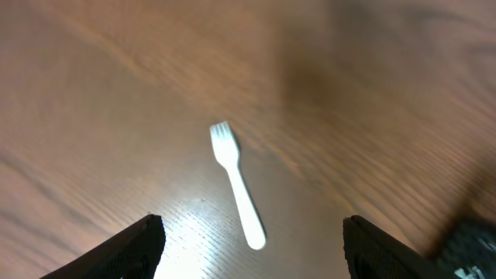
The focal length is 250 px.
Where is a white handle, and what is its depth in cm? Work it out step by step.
Pixel: (250, 221)
Endpoints: (232, 168), (259, 249)
Span in the image = sqrt((259 - 232)**2 + (249 - 168)**2) = 85 px
Physical span ~ 10.6 cm
Depth = focal length * physical span / span in the image = 250 * 10.6 / 85 = 31.2 cm
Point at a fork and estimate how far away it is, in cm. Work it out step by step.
Pixel: (226, 151)
Endpoints: (217, 124), (258, 248)
Span in the image = sqrt((258 - 217)**2 + (248 - 124)**2) = 131 px
Physical span ~ 16.4 cm
Depth = focal length * physical span / span in the image = 250 * 16.4 / 131 = 31.3 cm
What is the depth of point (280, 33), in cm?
32.9
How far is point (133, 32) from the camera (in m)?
0.33
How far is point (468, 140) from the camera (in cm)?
31.6
